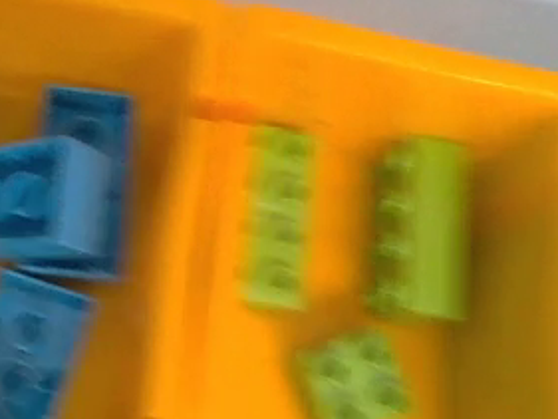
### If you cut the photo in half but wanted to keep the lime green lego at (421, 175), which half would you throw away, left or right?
Left

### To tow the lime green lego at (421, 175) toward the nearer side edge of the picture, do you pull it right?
Yes

